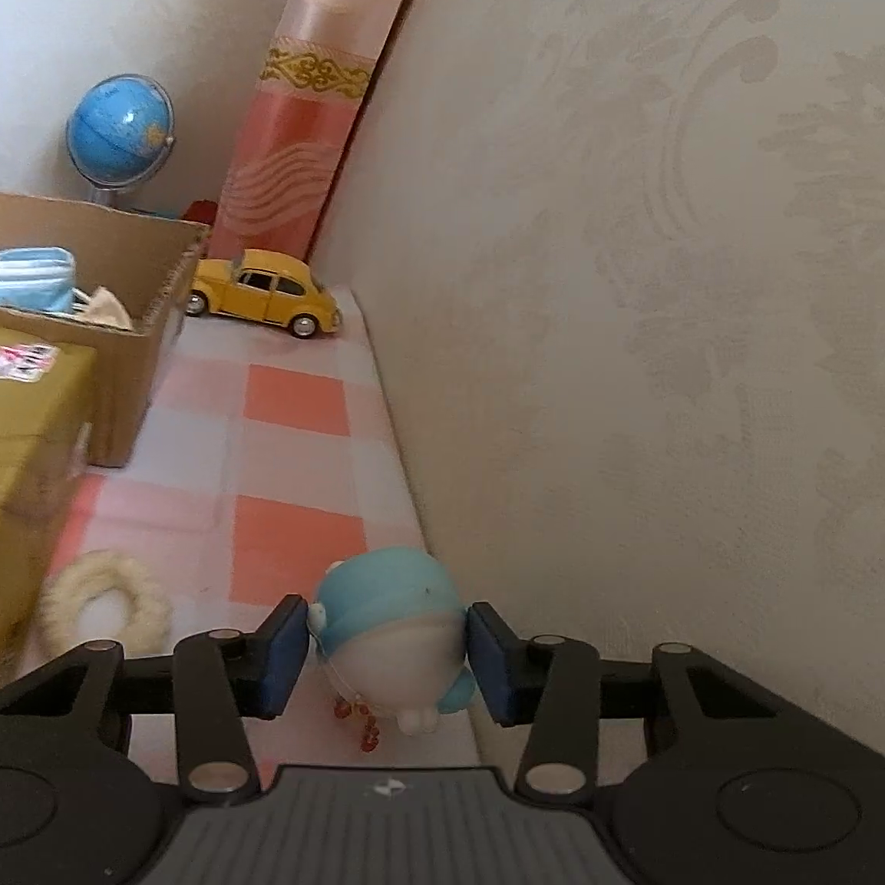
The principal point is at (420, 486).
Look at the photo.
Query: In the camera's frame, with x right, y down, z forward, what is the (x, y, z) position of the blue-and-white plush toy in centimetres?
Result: (-0.1, 3.2, 13.4)
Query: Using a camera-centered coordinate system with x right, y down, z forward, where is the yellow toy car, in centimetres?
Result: (-7.9, -12.2, 34.4)
